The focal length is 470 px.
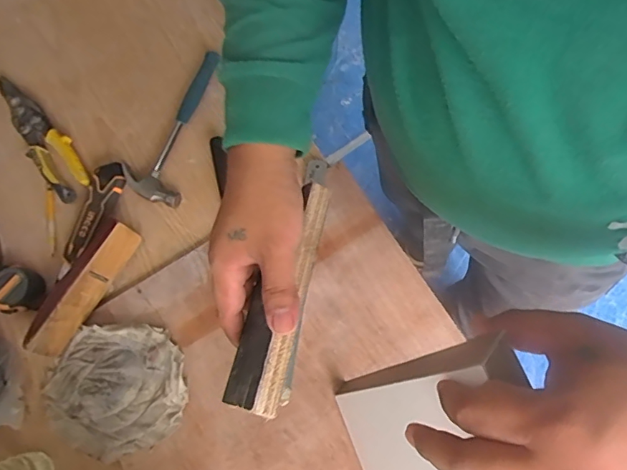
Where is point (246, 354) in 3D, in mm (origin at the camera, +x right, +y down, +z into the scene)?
(-49, 89, 355)

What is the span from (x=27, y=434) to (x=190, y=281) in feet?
0.924

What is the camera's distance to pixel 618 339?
21.9 cm

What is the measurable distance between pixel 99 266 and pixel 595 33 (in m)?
0.630

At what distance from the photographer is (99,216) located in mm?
700

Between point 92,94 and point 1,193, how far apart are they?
0.198m

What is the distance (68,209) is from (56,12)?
34.0 cm

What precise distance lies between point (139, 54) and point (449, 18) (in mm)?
668

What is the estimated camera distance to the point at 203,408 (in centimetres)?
62.3

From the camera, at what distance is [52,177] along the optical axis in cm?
71.7

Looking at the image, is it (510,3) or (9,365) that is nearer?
(510,3)

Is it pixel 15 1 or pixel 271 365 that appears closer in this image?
pixel 271 365

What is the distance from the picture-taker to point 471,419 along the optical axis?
0.741 ft

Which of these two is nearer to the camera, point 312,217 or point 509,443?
point 509,443

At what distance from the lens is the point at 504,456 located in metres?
0.211

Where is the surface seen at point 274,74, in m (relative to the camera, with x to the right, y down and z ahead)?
(-0.026, -0.108, 0.321)

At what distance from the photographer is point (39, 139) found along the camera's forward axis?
29.22 inches

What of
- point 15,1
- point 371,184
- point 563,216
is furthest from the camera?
point 371,184

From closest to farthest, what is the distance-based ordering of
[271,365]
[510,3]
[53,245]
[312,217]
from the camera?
[510,3], [271,365], [312,217], [53,245]

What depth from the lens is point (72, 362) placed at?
65.0 cm

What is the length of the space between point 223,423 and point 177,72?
0.525 m

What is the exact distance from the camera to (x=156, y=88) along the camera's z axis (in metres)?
0.749

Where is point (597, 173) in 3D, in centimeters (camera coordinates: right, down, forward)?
(14.7, -3.2, 23.5)
